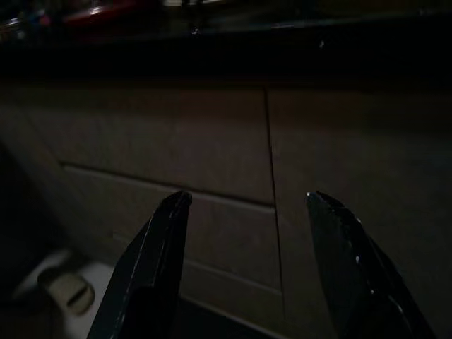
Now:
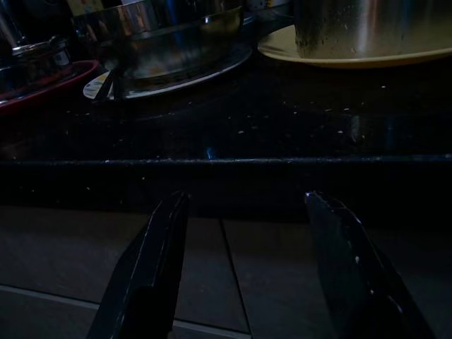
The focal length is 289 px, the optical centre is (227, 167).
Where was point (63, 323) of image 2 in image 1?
[126, 203]
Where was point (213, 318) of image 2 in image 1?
[248, 190]
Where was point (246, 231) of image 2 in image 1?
[283, 103]
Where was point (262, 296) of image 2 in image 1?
[288, 165]
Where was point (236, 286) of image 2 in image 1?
[269, 157]
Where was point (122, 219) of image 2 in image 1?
[192, 98]
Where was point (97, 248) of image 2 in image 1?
[168, 127]
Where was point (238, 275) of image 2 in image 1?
[272, 146]
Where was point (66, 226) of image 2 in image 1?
[147, 107]
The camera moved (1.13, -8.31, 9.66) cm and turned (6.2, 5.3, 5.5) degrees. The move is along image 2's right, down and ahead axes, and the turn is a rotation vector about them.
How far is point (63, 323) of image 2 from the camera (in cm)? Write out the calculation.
Same point in image 1: (126, 203)
Lens distortion: small
Without the rotation = (126, 203) rotated by (-6.2, -5.3, -5.5) degrees = (98, 249)
Parallax in y = 249 - 323 = -74 px
Pixels from centre = 249 - 167 = 82 px
Depth = (focal length · move down - pixels from centre · move ahead) / parallax = (289 · (-8.31) - 82 · 9.66) / (-74) = (-2401.59 - 792.12) / (-74) = -3193.71 / (-74) = 43.2 cm
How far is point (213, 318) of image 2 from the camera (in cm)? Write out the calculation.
Same point in image 1: (248, 190)
Lens distortion: small
Without the rotation = (248, 190) rotated by (-6.2, -5.3, -5.5) degrees = (225, 221)
Parallax in y = 221 - 318 = -97 px
Pixels from centre = 221 - 167 = 54 px
Depth = (focal length · move down - pixels from centre · move ahead) / parallax = (289 · (-8.31) - 54 · 9.66) / (-97) = (-2401.59 - 521.64) / (-97) = -2923.23 / (-97) = 30.1 cm
